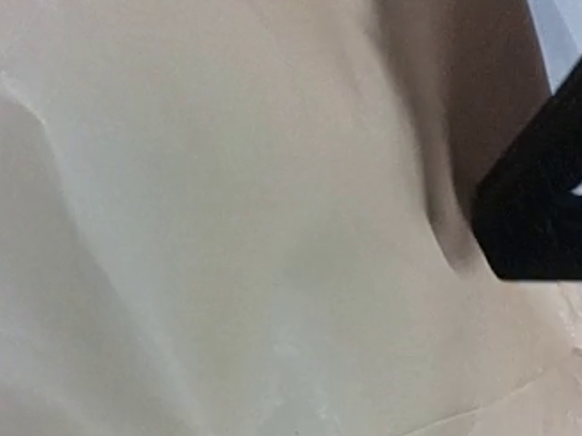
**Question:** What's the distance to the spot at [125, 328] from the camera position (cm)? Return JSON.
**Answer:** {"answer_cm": 9}

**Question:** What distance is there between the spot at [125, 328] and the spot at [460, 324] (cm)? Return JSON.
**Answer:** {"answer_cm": 7}

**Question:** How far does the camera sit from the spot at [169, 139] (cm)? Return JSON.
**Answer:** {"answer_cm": 10}

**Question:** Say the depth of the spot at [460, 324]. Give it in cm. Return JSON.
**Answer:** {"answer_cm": 13}

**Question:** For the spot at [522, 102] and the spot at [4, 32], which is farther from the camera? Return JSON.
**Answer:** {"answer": "spot at [522, 102]"}

